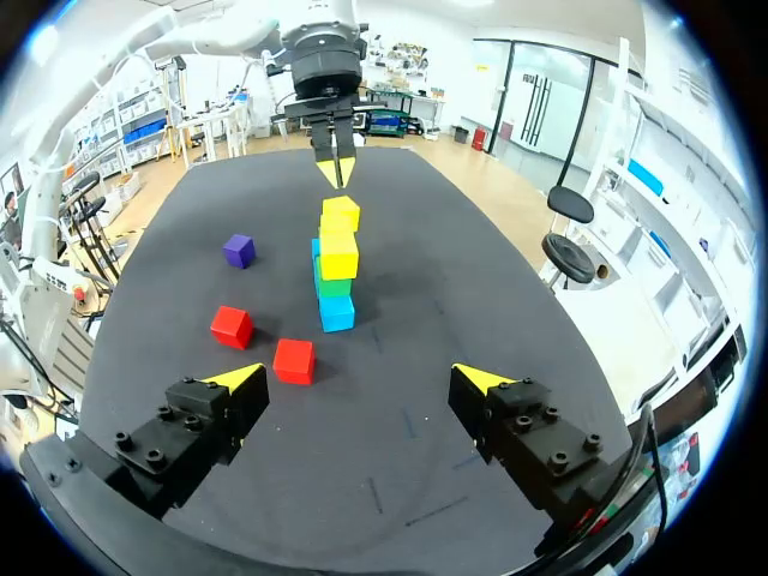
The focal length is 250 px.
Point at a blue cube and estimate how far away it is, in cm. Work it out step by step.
Pixel: (337, 311)
Opposite edges: (321, 314), (354, 313)
Apparent span = √((354 - 321)² + (314 - 313)²) = 33 px
Actual span ≈ 3.2 cm
Depth = focal length · actual span / apparent span = 250 · 3.2 / 33 = 24.2 cm
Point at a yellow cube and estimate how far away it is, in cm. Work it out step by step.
Pixel: (340, 257)
Opposite edges: (338, 233), (340, 279)
Apparent span = √((340 - 338)² + (279 - 233)²) = 46 px
Actual span ≈ 4.0 cm
Depth = focal length · actual span / apparent span = 250 · 4.0 / 46 = 21.7 cm
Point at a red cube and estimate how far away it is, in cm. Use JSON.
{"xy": [294, 357], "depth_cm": 19.8}
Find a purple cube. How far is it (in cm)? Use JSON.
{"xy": [238, 251], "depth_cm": 28.2}
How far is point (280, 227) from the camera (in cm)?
37.1
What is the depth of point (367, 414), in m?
0.196
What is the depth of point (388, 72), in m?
3.182
